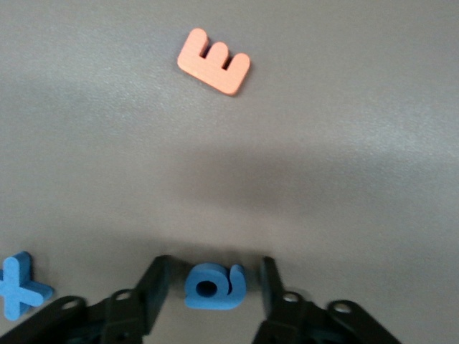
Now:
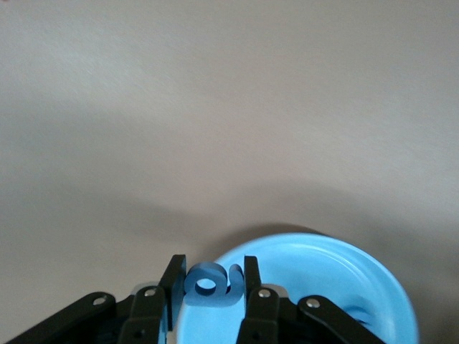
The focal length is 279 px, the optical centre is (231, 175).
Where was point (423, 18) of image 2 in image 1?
out of view
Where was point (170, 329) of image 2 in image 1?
on the gripper
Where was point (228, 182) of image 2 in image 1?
out of view
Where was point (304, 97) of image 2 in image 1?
out of view
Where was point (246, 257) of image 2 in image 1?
on the gripper
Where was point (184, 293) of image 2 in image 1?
on the gripper
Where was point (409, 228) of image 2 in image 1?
out of view
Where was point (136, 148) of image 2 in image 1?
[430, 300]
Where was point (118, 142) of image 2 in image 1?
[403, 293]
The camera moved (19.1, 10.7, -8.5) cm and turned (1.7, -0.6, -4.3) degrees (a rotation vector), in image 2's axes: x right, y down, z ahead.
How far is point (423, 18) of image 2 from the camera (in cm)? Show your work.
Match in image 1: out of view, so can't triangulate
Estimated depth ≈ 21.8 cm
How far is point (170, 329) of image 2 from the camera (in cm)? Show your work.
Match in image 1: it moves with the camera, so can't triangulate
Estimated depth ≈ 12.8 cm
